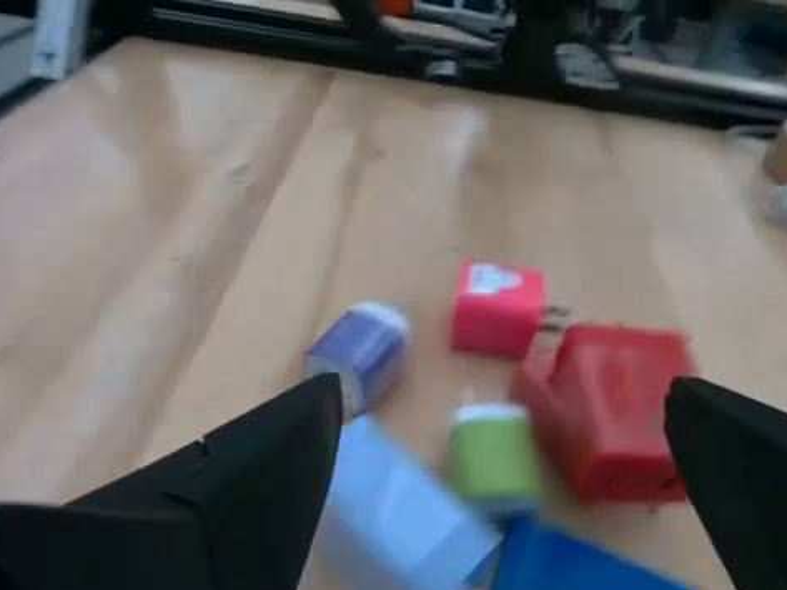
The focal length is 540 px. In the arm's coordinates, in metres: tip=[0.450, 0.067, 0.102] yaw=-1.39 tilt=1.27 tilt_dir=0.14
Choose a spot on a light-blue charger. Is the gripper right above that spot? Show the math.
Light-blue charger: pixel (405, 524)
Where the gripper would land: (460, 534)
Offset right in the image ≈ -0.015 m
Offset up in the image ≈ 0.003 m
Image right, in the arm's axes = (cos(yaw), sin(yaw)) = (cos(-1.39), sin(-1.39)) = (0.180, -0.984)
Image up, in the arm's axes = (-sin(yaw), cos(yaw)) = (0.984, 0.180)
Move = offset right × image right + offset up × image up = -0.015 × (0.180, -0.984) + 0.003 × (0.984, 0.180) = (0.000, 0.015) m
Target = tip + move = (0.450, 0.067) + (0.000, 0.015) = (0.450, 0.082) m
Distance to move = √(0.000² + 0.015²) = 0.015 m
Lined up (within 0.02 m)? 0.015 < 0.02, so yes
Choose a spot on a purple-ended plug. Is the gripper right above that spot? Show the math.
Purple-ended plug: pixel (358, 353)
Where the gripper would land: (460, 534)
Offset right in the image ≈ -0.037 m
Offset up in the image ≈ 0.076 m
Image right, in the arm's axes = (cos(yaw), sin(yaw)) = (cos(-1.39), sin(-1.39)) = (0.180, -0.984)
Image up, in the arm's axes = (-sin(yaw), cos(yaw)) = (0.984, 0.180)
Move = offset right × image right + offset up × image up = -0.037 × (0.180, -0.984) + 0.076 × (0.984, 0.180) = (0.068, 0.050) m
Target = tip + move = (0.450, 0.067) + (0.068, 0.050) = (0.518, 0.117) m
Distance to move = √(0.068² + 0.050²) = 0.084 m
Lined up (within 0.02 m)? 0.084 ≥ 0.02, so no
